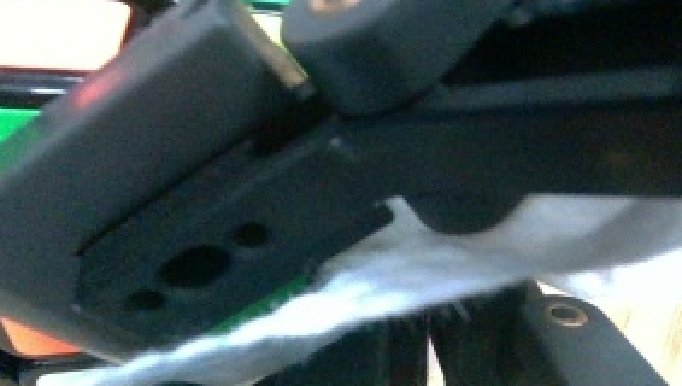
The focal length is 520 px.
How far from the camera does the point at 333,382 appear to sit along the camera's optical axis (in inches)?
2.39

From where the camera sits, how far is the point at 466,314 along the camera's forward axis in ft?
0.240

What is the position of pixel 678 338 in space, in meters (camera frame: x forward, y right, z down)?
(0.156, 0.107, 0.046)

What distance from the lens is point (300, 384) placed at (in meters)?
0.061

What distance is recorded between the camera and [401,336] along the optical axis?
77mm

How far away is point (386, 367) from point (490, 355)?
0.019m

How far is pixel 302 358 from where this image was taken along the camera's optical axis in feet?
0.227

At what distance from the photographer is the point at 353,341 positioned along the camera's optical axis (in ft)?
0.225

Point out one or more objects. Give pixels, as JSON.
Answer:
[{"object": "white wipe", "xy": [541, 242]}]

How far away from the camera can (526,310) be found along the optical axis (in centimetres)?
7.0

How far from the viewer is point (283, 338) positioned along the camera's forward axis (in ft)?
0.225

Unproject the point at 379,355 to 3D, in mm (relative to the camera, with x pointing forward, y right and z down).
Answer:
(65, 5, 21)
